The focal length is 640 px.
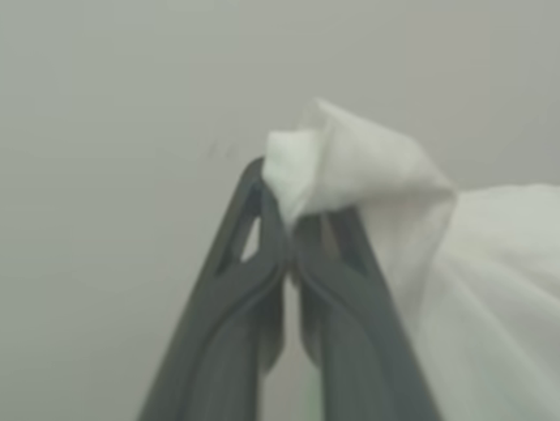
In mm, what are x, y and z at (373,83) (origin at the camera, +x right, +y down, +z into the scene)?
(69, -94, 461)

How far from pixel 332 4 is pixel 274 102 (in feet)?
0.27

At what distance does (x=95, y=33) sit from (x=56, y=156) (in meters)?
0.10

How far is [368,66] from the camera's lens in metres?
0.46

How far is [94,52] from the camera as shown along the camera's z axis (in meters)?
0.45

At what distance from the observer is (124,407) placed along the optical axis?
543mm

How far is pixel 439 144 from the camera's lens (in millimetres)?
479

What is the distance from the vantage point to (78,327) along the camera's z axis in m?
0.52

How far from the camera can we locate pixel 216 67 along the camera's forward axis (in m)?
0.45

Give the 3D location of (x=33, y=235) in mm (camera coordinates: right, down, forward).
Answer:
(-182, 17, 494)

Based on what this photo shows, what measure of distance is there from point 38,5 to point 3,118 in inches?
3.34

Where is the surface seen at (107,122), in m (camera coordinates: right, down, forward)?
(-0.123, -0.065, 0.466)

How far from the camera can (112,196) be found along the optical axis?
19.08 inches

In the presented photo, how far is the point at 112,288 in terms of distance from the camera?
1.670ft

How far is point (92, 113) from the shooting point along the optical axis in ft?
1.52
